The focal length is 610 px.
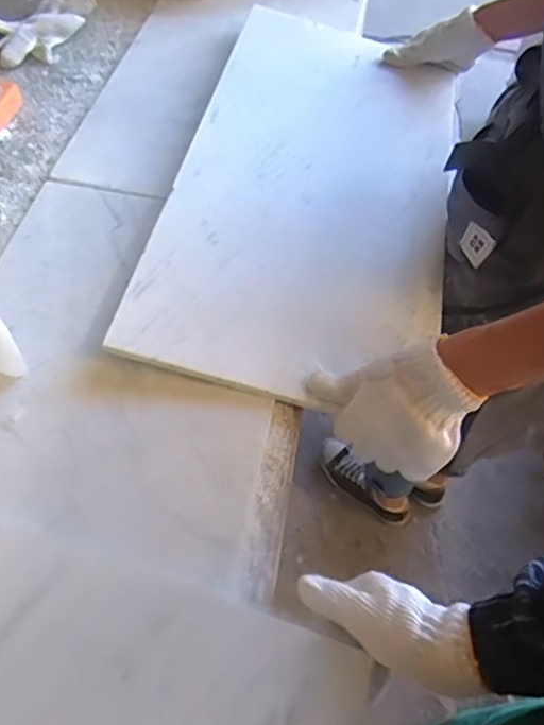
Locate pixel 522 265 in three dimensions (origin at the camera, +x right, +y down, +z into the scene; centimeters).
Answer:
(23.1, -8.9, 56.4)

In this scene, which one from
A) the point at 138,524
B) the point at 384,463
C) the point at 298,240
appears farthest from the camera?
the point at 298,240

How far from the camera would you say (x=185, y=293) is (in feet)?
1.883

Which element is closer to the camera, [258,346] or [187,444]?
[187,444]

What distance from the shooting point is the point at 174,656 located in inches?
16.37

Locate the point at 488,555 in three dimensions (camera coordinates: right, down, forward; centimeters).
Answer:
(45.8, 40.9, 129.7)

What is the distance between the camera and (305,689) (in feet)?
1.342

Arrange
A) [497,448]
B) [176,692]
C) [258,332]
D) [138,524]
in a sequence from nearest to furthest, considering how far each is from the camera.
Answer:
[176,692] < [138,524] < [258,332] < [497,448]

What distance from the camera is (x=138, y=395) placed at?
53.5 centimetres

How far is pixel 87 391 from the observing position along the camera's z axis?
53.6cm

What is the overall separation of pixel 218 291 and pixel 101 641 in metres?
0.315

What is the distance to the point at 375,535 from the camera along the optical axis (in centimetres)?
132.3

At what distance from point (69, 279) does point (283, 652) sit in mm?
394

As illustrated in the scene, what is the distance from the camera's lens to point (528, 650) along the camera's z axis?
0.384 m

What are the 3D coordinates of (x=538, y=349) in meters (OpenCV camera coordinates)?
(0.191, -0.009, 0.438)

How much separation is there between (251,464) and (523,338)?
23.6 cm

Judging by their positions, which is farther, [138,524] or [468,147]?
[468,147]

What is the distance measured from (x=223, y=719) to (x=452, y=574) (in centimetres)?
101.8

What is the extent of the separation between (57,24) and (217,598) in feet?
2.512

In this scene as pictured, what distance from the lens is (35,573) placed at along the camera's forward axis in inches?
17.18

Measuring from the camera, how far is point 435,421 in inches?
19.29

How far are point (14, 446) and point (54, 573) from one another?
11.9 cm

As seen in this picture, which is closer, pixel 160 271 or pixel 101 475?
pixel 101 475
